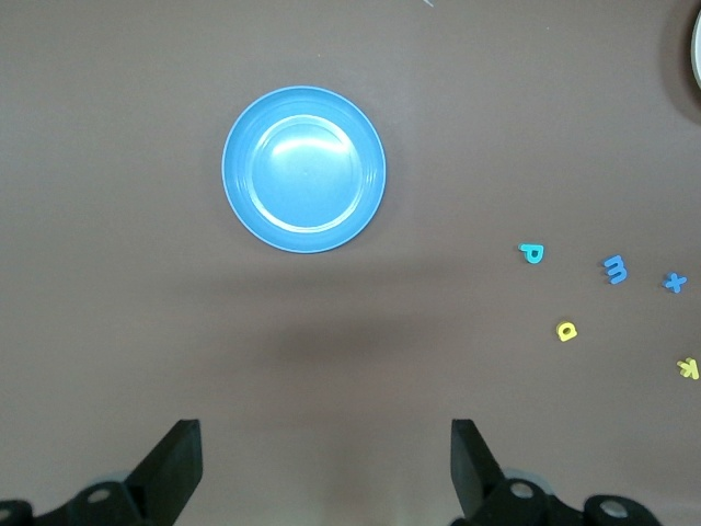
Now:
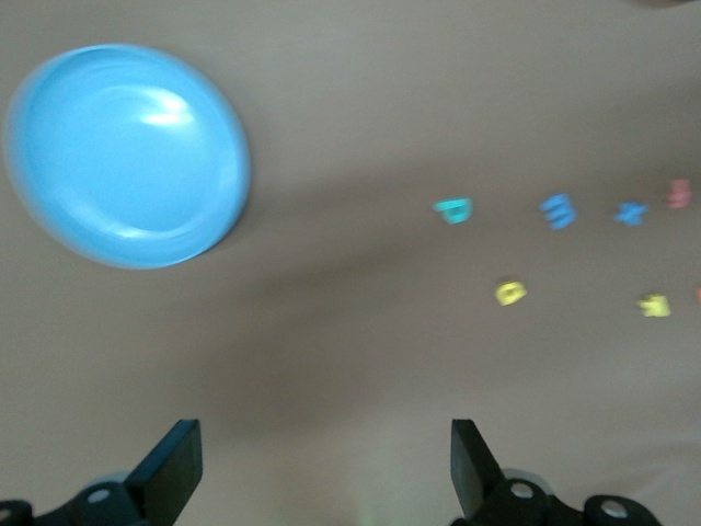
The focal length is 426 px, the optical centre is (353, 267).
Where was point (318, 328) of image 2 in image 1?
[404, 330]
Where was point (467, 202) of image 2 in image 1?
[543, 248]
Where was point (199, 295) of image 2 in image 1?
[318, 283]
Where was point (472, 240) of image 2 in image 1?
[541, 280]
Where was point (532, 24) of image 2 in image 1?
[613, 123]
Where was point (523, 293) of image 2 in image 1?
[575, 333]
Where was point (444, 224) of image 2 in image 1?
[522, 262]
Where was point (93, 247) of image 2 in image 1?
[254, 228]
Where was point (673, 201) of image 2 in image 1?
out of view
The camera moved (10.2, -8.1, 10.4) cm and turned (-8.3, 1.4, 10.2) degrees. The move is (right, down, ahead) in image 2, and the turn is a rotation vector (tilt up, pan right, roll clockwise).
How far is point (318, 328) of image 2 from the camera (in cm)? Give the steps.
Match in image 1: (404, 330)
Lens distortion: small
Without the rotation = (404, 330) rotated by (8.3, -1.4, -10.2) degrees = (398, 259)
Parallax in x = 398 - 318 = 80 px
Pixels from centre = 398 - 353 = 45 px
Depth = (focal length * move right - pixels from centre * move ahead) / parallax = (426 * 10.2 - 45 * 10.4) / 80 = (4345.2 - 468) / 80 = 3877.2 / 80 = 48.5 cm
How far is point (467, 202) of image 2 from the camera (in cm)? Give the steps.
Match in image 1: (543, 248)
Lens distortion: small
Without the rotation = (543, 248) rotated by (8.3, -1.4, -10.2) degrees = (523, 153)
Parallax in x = 523 - 467 = 56 px
Pixels from centre = 523 - 353 = 170 px
Depth = (focal length * move right - pixels from centre * move ahead) / parallax = (426 * 10.2 - 170 * 10.4) / 56 = (4345.2 - 1768) / 56 = 2577.2 / 56 = 46.0 cm
